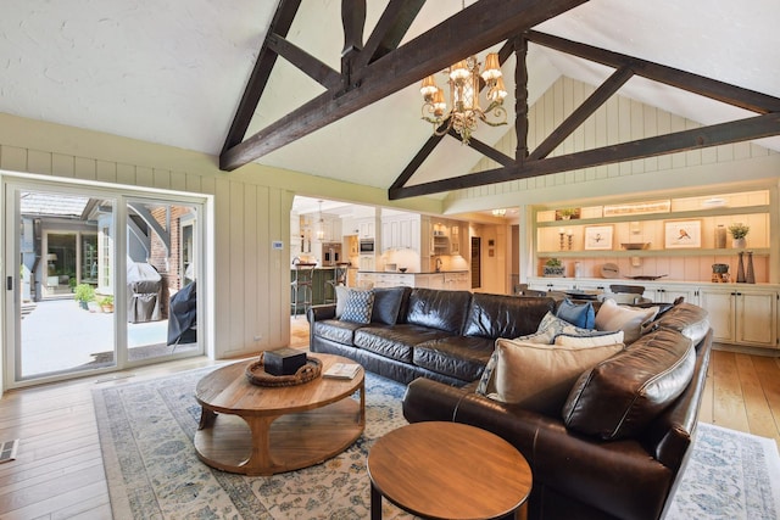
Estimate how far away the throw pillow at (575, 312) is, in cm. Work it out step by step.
Endpoints: (554, 313), (595, 313)
Real size ~ 31.3 cm
Apparent size = 595 - 554 = 41 px
Focal length ~ 350 px
Depth = focal length * real size / apparent size = 350 * 31.3 / 41 = 267.2 cm
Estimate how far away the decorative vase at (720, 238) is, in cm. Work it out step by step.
Endpoints: (720, 224), (720, 248)
Real size ~ 37.1 cm
Apparent size = 248 - 224 = 24 px
Depth = focal length * real size / apparent size = 350 * 37.1 / 24 = 541.0 cm
